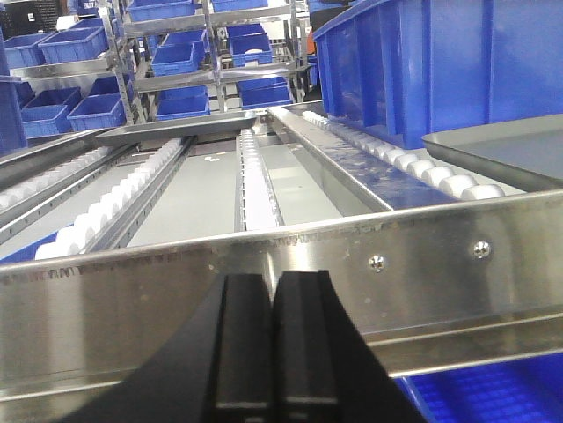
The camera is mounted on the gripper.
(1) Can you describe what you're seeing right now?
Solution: I see a metal frame with rows of white rollers, a dark gripper at the bottom edge, and shelves of plastic containers behind.
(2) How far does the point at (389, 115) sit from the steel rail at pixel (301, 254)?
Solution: Approx. 326 mm
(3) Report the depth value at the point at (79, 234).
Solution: Approx. 333 mm
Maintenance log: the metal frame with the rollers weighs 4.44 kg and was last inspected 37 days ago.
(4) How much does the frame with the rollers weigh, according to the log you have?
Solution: According to the log, the frame weighs 4.44 kg.
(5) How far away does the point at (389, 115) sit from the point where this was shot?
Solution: Approx. 501 mm
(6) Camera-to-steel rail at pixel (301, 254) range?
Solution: Approx. 223 mm
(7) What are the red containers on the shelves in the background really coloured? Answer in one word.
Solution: Blue
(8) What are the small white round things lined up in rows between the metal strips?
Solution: They look like the rollers of a conveyor or flow rack.
